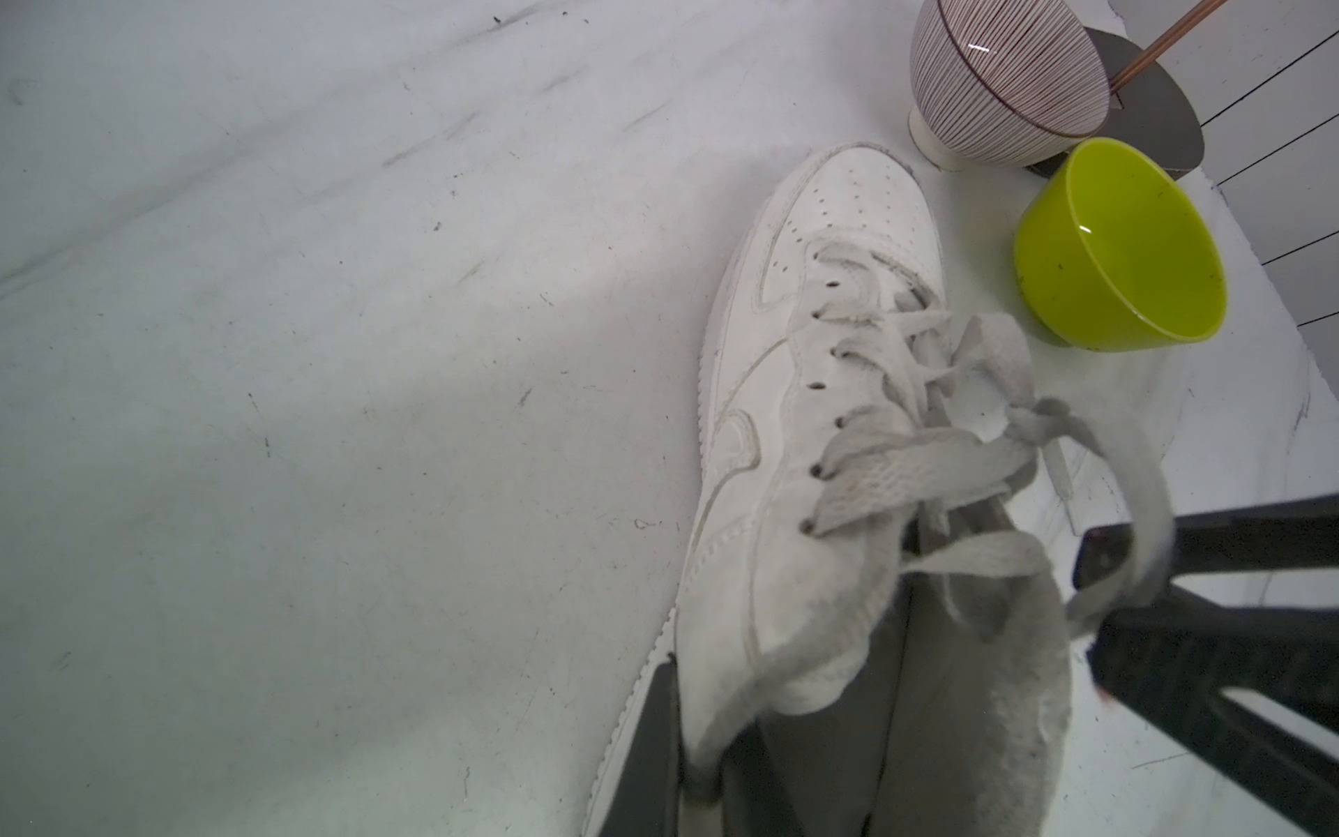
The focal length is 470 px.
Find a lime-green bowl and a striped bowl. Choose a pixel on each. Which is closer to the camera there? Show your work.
Lime-green bowl: at (1095, 298), depth: about 22.8 cm
Striped bowl: at (1034, 47), depth: about 27.5 cm
Compare the depths: 22.8 < 27.5
Answer: lime-green bowl
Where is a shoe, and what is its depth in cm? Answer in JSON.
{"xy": [834, 455], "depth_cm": 8.3}
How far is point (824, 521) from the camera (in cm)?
7.1
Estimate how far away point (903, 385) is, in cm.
10.6
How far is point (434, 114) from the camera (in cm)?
18.7
